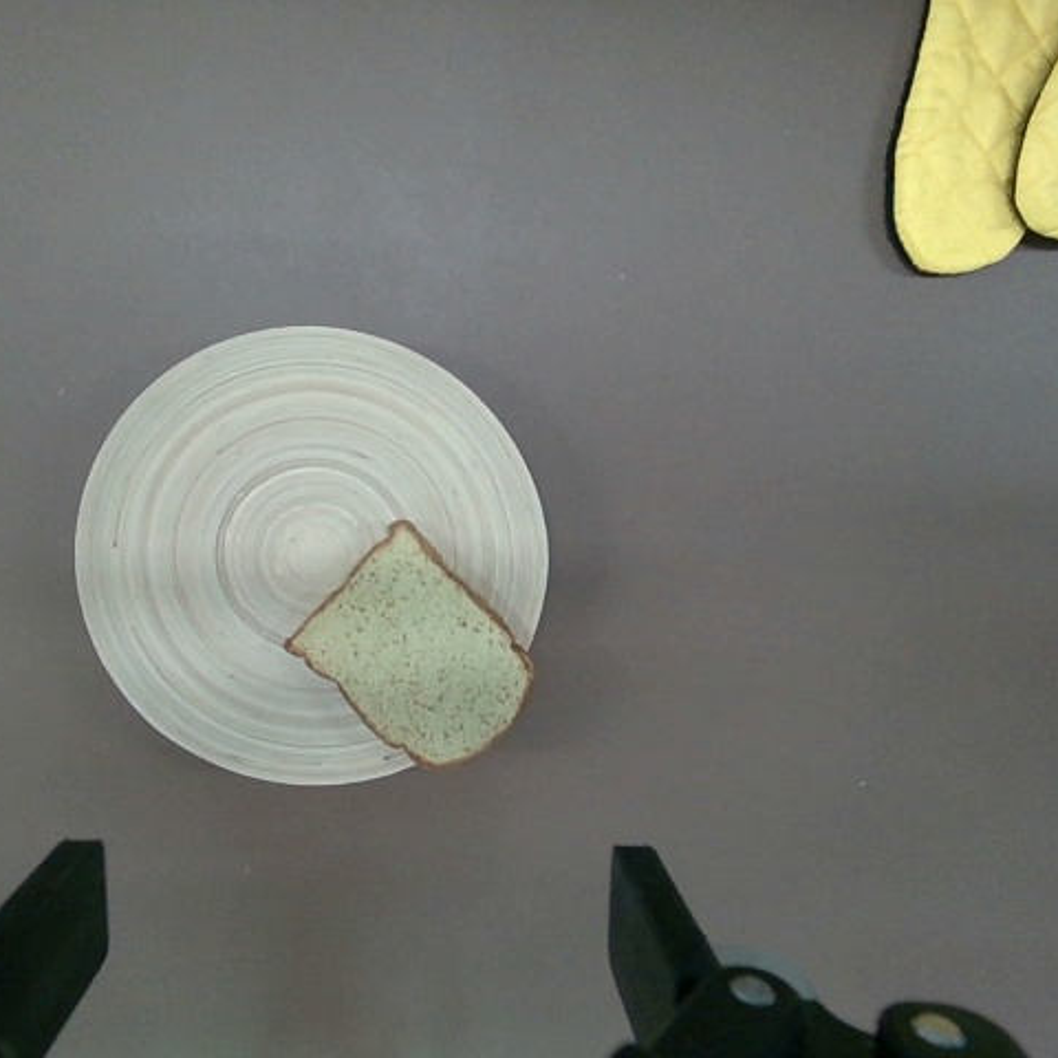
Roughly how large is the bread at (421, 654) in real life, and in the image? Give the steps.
Actual size ≈ 13.9 cm
Opposite edges: (345, 582), (501, 731)
Apparent size = √((501 − 345)² + (731 − 582)²) = 216 px
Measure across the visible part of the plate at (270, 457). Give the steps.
Actual size ≈ 30.1 cm
Opposite edges: (143, 717), (462, 387)
Apparent size = √((462 − 143)² + (717 − 387)²) = 459 px
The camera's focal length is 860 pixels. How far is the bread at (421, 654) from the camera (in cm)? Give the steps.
Depth = focal length × actual size ÷ apparent size = 860 × 13.9 ÷ 216 = 55.3 cm
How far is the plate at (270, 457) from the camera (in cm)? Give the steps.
Depth = focal length × actual size ÷ apparent size = 860 × 30.1 ÷ 459 = 56.4 cm
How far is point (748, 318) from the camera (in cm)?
56.4
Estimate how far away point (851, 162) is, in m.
0.549
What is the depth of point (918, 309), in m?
0.567
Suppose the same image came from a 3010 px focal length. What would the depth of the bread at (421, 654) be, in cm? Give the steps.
Depth = focal length × actual size ÷ apparent size = 3010 × 13.9 ÷ 216 = 193.7 cm
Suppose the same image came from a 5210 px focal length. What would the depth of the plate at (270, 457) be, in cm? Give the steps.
Depth = focal length × actual size ÷ apparent size = 5210 × 30.1 ÷ 459 = 341.7 cm
